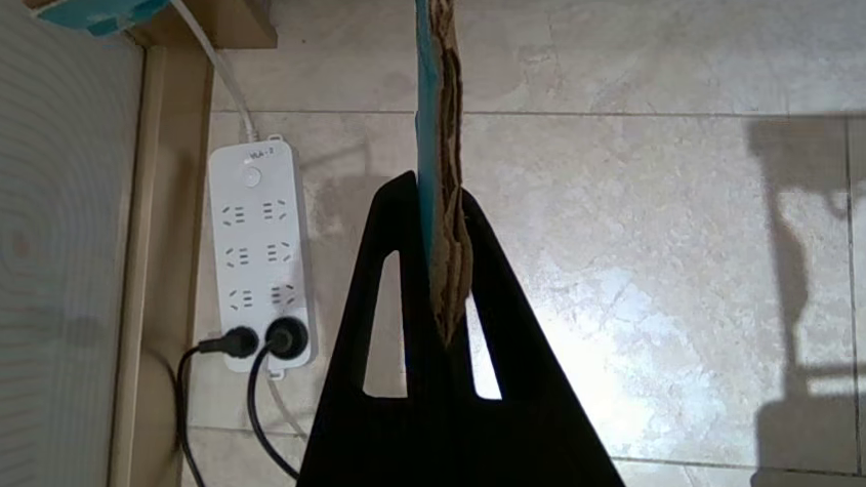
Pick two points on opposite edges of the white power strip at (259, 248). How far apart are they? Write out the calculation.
Actual size ≈ 22.3 cm
Endpoints: (250, 143), (271, 372)
Size in the image = sqrt((271 - 250)^2 + (372 - 143)^2) = 230 px
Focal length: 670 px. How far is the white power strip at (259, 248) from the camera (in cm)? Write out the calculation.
Distance from the camera = focal length * actual size / size in the image = 670 * 22.3 / 230 = 65.0 cm
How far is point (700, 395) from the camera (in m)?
0.609
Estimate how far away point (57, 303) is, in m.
0.484
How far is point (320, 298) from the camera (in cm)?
66.8
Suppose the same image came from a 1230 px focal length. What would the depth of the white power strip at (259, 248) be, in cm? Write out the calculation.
Distance from the camera = focal length * actual size / size in the image = 1230 * 22.3 / 230 = 119.3 cm
